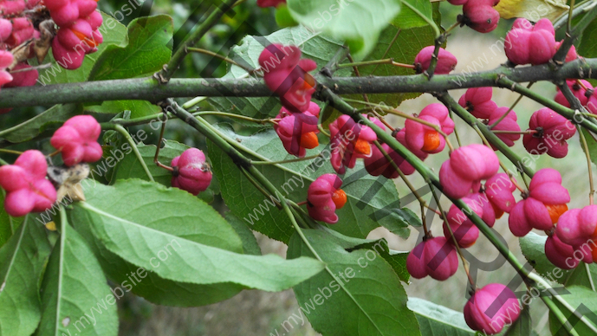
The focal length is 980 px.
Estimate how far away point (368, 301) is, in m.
0.204
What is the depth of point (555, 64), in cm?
20.0
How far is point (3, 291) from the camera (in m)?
0.178
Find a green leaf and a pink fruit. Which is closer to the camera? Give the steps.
Green leaf: pixel (178, 238), depth ≈ 17.7 cm
Pink fruit: pixel (593, 232), depth ≈ 20.2 cm
Comparison: 17.7 < 20.2
Closer to the camera: green leaf
